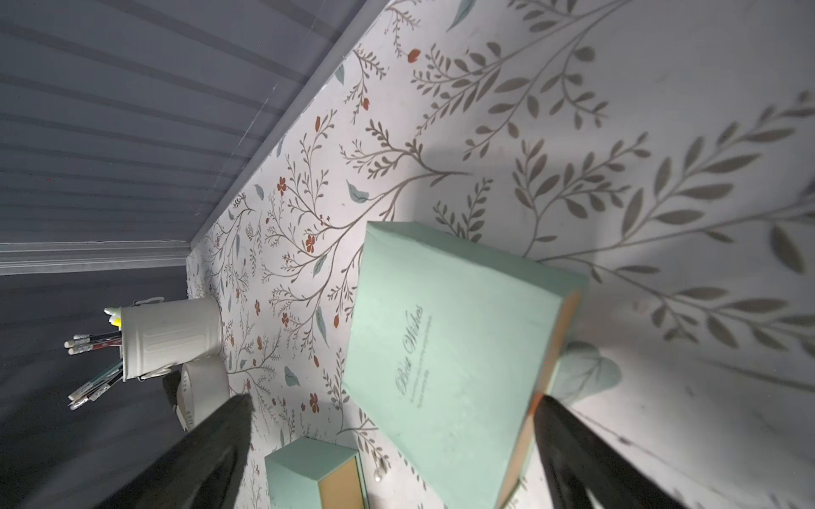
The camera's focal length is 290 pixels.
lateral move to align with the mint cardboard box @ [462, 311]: Right by 0.02 m
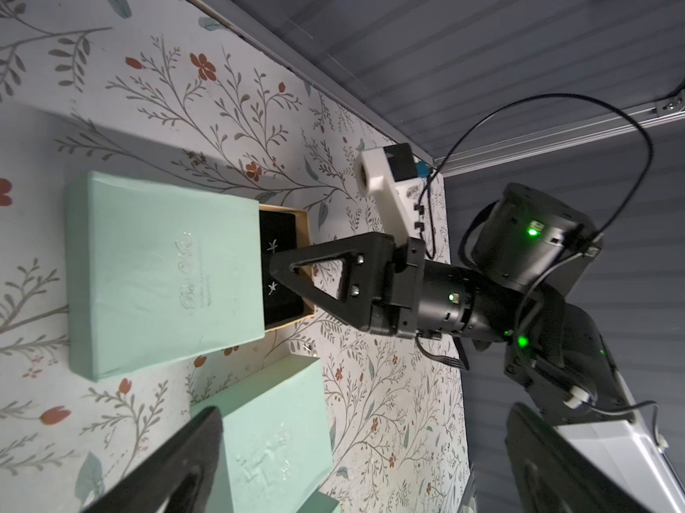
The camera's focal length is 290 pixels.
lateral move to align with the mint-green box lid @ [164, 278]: Left by 0.10 m
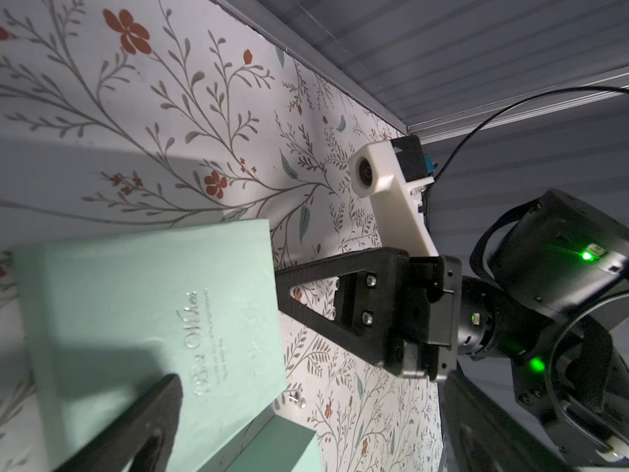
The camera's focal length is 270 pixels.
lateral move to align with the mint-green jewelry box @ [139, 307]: Left by 0.06 m
